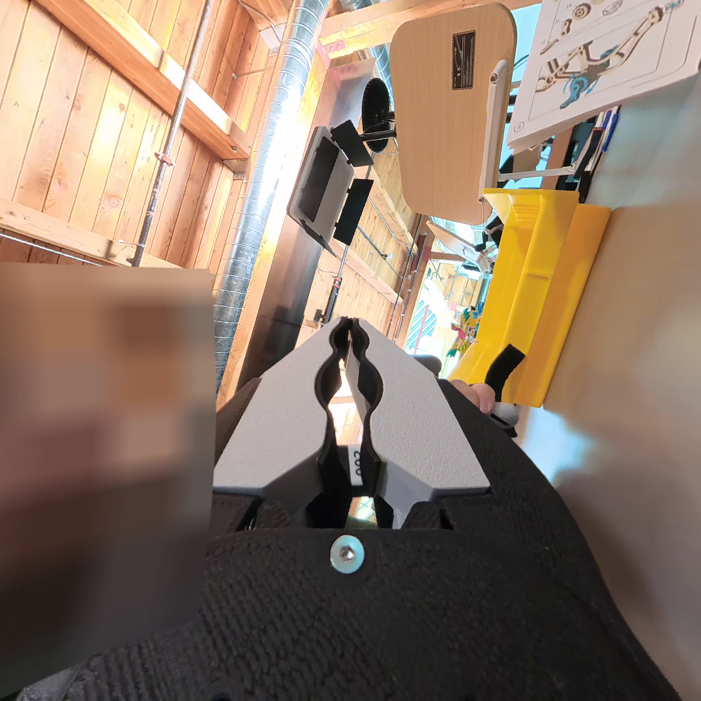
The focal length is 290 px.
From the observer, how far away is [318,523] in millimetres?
247

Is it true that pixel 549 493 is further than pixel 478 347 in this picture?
No

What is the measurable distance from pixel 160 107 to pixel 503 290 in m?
3.007

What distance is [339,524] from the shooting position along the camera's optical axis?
0.265m

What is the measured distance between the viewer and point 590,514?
0.387 ft

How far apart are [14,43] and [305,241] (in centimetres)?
192.4

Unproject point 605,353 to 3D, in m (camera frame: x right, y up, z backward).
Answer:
(0.136, -0.002, -0.157)

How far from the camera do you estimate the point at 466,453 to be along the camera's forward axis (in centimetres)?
7.2

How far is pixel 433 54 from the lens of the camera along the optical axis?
502 millimetres

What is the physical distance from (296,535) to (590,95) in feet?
0.858

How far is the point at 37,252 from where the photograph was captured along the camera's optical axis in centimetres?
187.1

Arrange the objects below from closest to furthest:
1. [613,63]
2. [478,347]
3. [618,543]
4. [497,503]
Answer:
1. [497,503]
2. [618,543]
3. [613,63]
4. [478,347]

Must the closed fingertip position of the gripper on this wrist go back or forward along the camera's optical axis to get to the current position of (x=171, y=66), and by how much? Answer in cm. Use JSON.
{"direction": "forward", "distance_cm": 177.2}

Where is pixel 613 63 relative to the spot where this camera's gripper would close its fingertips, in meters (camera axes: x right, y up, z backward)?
(0.148, 0.147, -0.012)

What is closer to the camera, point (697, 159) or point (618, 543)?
point (618, 543)

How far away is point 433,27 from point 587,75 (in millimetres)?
473

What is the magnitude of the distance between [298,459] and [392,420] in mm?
27

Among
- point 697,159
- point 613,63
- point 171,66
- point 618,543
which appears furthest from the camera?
point 171,66

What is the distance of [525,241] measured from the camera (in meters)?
0.485

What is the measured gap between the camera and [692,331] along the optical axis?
86mm

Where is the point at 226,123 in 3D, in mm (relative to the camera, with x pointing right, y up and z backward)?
(-980, 1797, -2325)

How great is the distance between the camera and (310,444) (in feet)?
0.243

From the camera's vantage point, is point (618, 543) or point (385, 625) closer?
point (385, 625)

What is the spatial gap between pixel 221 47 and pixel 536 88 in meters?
3.558

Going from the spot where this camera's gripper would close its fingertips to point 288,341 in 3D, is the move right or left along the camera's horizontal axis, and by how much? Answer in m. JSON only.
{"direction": "left", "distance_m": 0.561}

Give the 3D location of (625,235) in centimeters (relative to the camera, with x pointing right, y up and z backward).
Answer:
(17.0, 7.1, -18.2)

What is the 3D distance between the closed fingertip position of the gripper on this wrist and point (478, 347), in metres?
0.426
